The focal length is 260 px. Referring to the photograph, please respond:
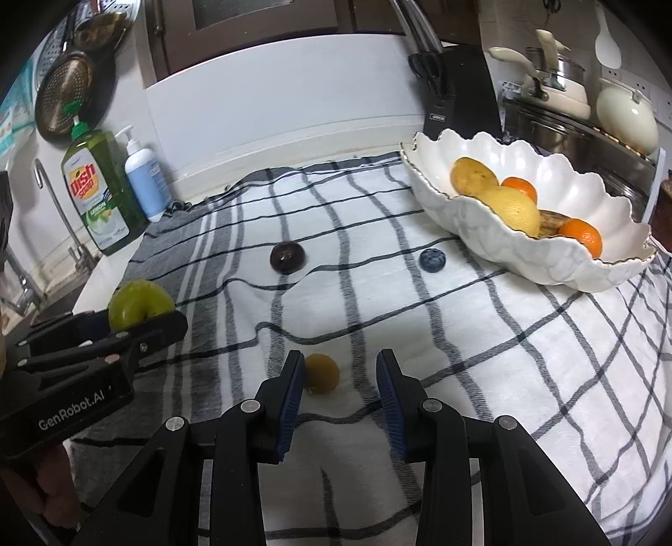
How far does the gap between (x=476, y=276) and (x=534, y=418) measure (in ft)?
0.385

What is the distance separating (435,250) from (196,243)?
0.878 feet

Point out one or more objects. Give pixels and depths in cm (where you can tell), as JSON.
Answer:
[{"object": "cream kettle", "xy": [626, 116]}, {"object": "white scalloped bowl", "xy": [524, 251], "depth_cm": 12.8}, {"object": "dark round fruit", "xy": [287, 257], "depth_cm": 20.5}, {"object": "small yellow-brown fruit", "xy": [321, 372], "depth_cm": 13.2}, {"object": "blueberry", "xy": [432, 260], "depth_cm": 18.8}]

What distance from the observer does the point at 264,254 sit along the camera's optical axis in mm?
240

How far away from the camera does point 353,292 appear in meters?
0.190

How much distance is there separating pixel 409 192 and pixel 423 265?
14.3 cm

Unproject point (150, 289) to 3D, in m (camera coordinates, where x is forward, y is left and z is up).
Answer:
(0.125, 0.113, 0.000)

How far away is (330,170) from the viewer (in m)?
0.373

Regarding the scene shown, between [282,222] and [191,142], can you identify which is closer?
[282,222]

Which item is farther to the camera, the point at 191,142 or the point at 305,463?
the point at 191,142

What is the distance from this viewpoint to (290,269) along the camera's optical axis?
0.685ft

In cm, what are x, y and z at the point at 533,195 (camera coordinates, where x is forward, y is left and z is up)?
(20.4, -20.3, 9.8)

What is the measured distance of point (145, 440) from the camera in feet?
0.376

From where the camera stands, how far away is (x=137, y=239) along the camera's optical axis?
341 millimetres

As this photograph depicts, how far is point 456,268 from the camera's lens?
0.194 meters

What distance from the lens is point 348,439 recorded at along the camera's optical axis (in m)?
0.117

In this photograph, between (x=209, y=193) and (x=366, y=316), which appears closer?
(x=366, y=316)
